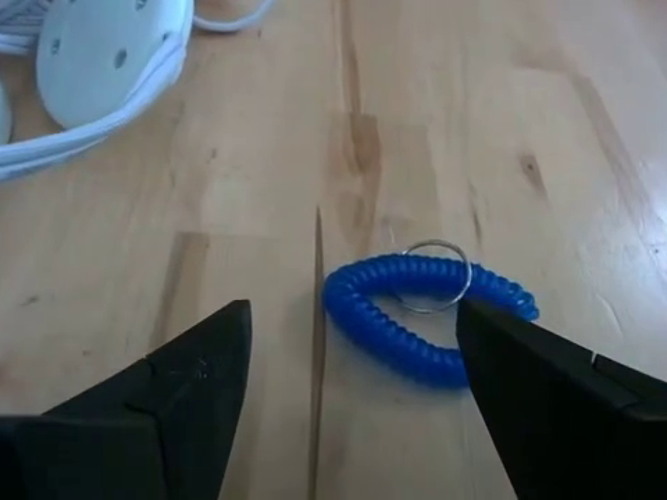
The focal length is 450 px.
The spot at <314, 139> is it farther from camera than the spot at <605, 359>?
yes

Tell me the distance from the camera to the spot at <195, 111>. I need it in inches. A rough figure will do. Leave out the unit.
7

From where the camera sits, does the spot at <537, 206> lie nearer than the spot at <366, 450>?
no

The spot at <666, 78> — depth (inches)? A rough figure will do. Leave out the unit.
9

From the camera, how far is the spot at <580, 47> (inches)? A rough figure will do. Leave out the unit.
9

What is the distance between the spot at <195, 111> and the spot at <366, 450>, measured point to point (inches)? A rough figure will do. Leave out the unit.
5

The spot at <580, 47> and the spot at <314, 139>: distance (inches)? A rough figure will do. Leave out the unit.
6

